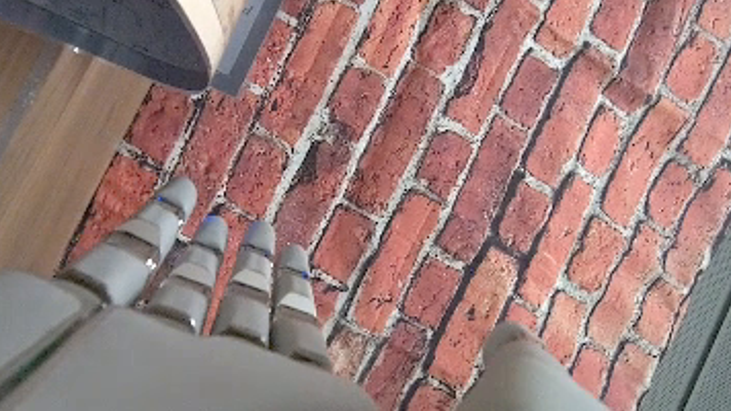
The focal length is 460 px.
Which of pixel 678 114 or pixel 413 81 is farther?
pixel 678 114

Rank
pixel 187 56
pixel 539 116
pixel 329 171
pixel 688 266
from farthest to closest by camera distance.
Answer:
pixel 688 266
pixel 539 116
pixel 329 171
pixel 187 56

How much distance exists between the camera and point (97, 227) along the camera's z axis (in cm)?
50.7

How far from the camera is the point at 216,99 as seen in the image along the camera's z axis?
0.55m

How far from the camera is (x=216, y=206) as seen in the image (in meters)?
0.56

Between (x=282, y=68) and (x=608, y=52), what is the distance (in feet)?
1.54

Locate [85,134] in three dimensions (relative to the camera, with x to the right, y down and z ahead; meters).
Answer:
(-0.257, -0.060, 0.388)

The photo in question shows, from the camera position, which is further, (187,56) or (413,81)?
(413,81)

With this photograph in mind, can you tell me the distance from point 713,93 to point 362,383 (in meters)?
0.65

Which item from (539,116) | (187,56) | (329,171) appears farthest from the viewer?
(539,116)

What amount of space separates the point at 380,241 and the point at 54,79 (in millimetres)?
430

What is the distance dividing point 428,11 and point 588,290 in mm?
443

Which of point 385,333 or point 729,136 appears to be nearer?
point 385,333

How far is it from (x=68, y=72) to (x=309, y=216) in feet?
1.13

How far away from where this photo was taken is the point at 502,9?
0.67 m

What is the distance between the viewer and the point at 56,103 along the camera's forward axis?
30.7 centimetres

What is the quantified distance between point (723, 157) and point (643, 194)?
0.442ft

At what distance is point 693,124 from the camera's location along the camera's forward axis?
0.75 metres

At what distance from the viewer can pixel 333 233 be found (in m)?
0.61

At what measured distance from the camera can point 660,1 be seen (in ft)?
2.42

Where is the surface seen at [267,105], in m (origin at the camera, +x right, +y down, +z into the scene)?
(-0.128, -0.118, 0.579)

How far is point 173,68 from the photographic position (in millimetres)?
275

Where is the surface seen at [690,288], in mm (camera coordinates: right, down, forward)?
(497, 122, 779)
